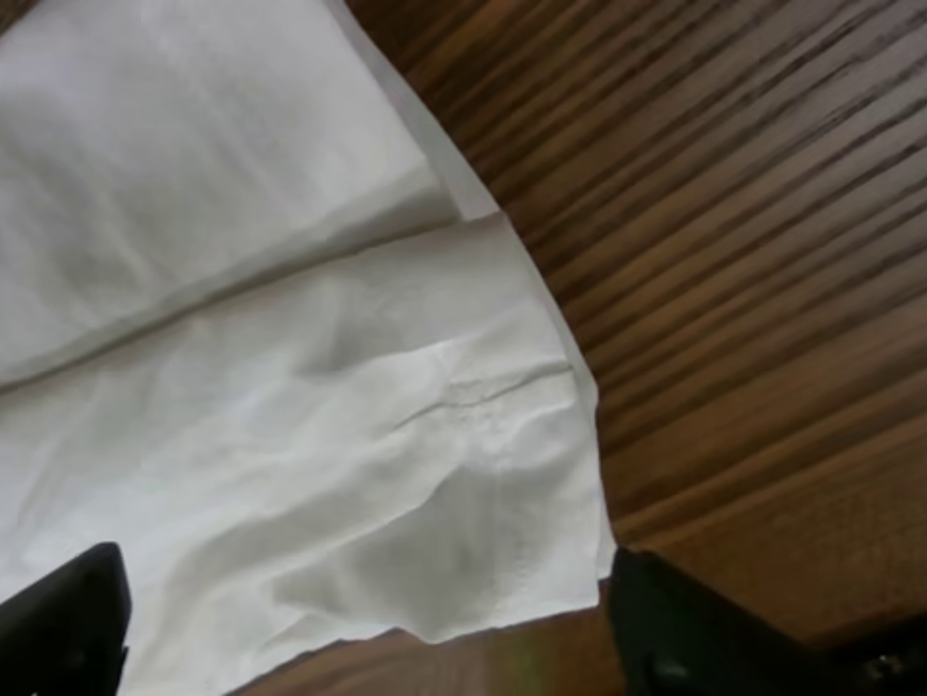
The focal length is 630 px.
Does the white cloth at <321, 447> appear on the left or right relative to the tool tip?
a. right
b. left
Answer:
b
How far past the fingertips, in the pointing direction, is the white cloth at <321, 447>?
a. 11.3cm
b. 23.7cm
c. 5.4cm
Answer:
c
